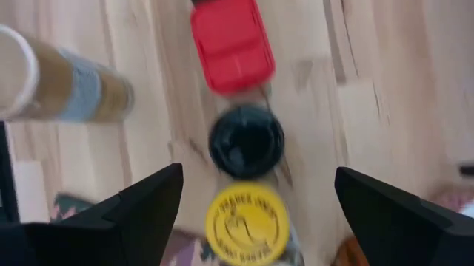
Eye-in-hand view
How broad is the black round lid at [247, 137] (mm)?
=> ~43mm
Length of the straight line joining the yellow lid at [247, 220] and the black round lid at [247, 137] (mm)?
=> ~47mm
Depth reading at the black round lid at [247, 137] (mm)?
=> ~136mm
